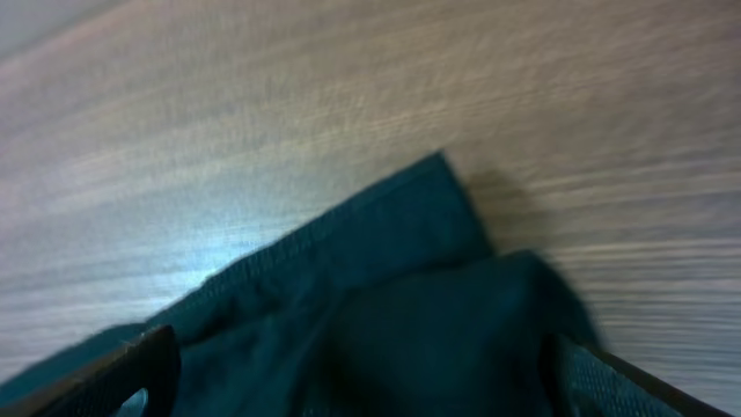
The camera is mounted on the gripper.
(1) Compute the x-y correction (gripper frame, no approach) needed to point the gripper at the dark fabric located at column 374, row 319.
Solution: 0.3 cm to the right / 3.4 cm down
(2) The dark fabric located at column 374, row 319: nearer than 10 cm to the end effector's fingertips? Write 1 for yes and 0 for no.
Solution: 1
